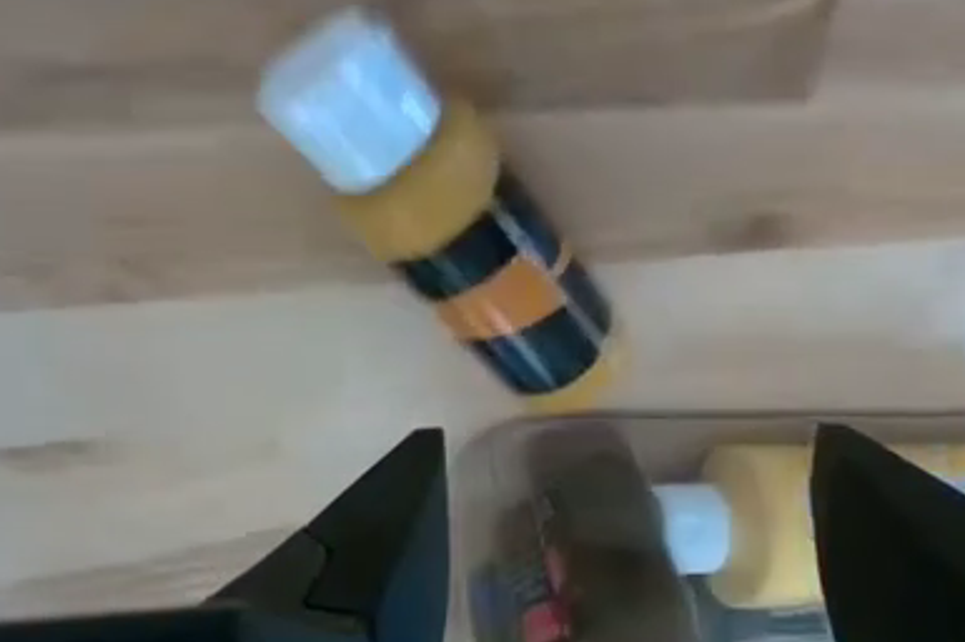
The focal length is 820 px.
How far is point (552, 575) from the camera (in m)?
0.224
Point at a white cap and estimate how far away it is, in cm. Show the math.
Location: (349, 101)
Endpoints: (296, 41), (409, 158)
Size in the image = sqrt((409 - 296)^2 + (158 - 41)^2) = 163 px
True size ≈ 3.0 cm
Depth = focal length * true size / size in the image = 820 * 3.0 / 163 = 15.1 cm
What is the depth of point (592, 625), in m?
0.208
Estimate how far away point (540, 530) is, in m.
0.235
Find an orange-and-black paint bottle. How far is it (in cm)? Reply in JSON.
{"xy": [437, 209], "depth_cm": 16.7}
